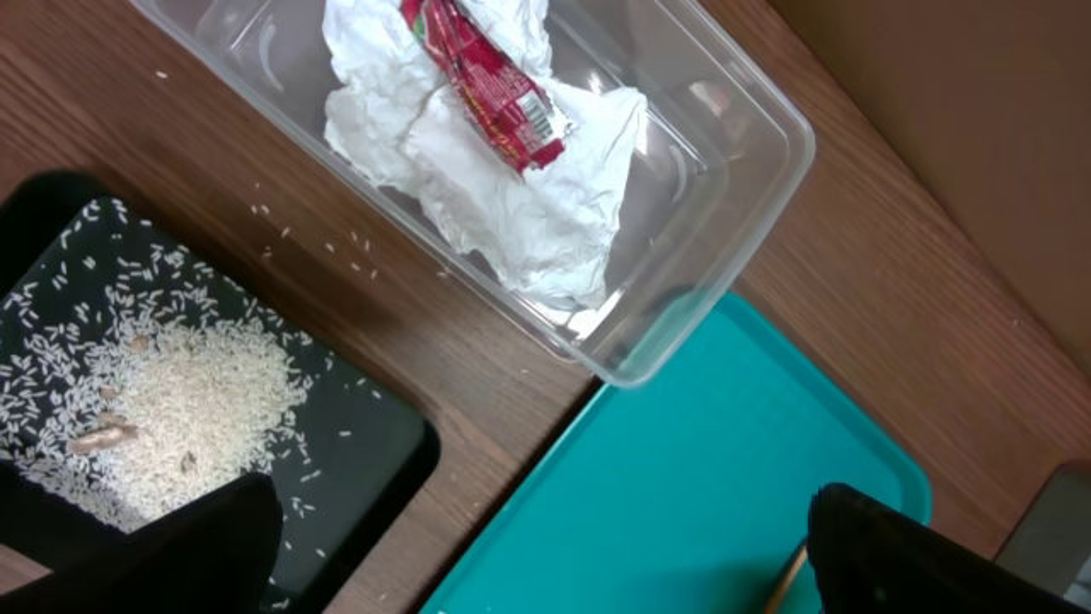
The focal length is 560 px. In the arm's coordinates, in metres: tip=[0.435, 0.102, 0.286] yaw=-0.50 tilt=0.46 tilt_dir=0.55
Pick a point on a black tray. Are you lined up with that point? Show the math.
Black tray: pixel (377, 463)
Where the gripper would land: (444, 329)
Gap right in the picture ~ -0.045 m
Gap up in the picture ~ -0.091 m
Picture right, in the arm's axes = (cos(yaw), sin(yaw)) = (cos(-0.50), sin(-0.50)) = (0.878, -0.479)
Picture up, in the arm's axes = (-sin(yaw), cos(yaw)) = (0.479, 0.878)
Move = gap right * picture right + gap up * picture up = -0.045 * (0.878, -0.479) + (-0.091) * (0.479, 0.878) = (-0.083, -0.058) m
Goal = tip + move = (0.435, 0.102) + (-0.083, -0.058) = (0.352, 0.044) m
Distance to move = sqrt((-0.083)**2 + (-0.058)**2) = 0.101 m
Lined up (within 0.02 m)? 0.101 >= 0.02, so no
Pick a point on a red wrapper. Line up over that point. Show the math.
Red wrapper: pixel (520, 120)
Where the gripper would land: (444, 329)
Gap right in the picture ~ 0.043 m
Gap up in the picture ~ 0.133 m
Picture right, in the arm's axes = (cos(yaw), sin(yaw)) = (cos(-0.50), sin(-0.50)) = (0.878, -0.479)
Picture up, in the arm's axes = (-sin(yaw), cos(yaw)) = (0.479, 0.878)
Move = gap right * picture right + gap up * picture up = 0.043 * (0.878, -0.479) + 0.133 * (0.479, 0.878) = (0.101, 0.096) m
Goal = tip + move = (0.435, 0.102) + (0.101, 0.096) = (0.536, 0.198) m
Distance to move = sqrt(0.101**2 + 0.096**2) = 0.139 m
Lined up before the move (within 0.02 m)? 0.139 >= 0.02, so no
